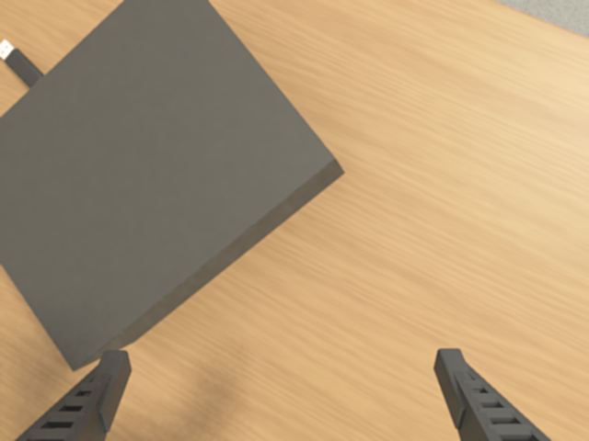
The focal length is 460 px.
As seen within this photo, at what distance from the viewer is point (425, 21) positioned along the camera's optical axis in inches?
12.31

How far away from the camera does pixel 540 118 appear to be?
0.299m

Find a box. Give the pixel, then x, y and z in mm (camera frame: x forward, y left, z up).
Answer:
(145, 173), at (270, 87, 28)

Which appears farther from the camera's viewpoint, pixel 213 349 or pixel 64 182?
pixel 213 349

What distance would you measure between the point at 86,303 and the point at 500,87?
297mm

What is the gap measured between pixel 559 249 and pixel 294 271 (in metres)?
0.175

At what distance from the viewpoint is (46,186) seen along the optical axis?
0.923ft

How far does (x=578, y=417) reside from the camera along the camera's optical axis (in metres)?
0.294

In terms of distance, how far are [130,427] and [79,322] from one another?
0.397 feet

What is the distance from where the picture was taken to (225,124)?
0.261 metres

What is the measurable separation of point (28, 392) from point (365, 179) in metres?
0.314

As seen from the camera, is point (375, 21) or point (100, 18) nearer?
point (375, 21)

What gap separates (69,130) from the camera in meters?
0.279

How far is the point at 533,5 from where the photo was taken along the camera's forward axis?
94.9cm

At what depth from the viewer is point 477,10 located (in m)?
0.307

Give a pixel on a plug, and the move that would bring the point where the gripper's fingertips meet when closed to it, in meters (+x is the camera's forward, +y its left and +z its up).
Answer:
(20, 63), offset (0.228, 0.211, 0.163)

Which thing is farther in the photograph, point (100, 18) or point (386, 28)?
point (100, 18)

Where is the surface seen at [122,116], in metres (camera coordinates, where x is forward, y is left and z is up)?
(0.273, 0.102, 0.062)

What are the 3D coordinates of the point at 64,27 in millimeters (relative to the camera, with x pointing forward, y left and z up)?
(362, 181, 153)
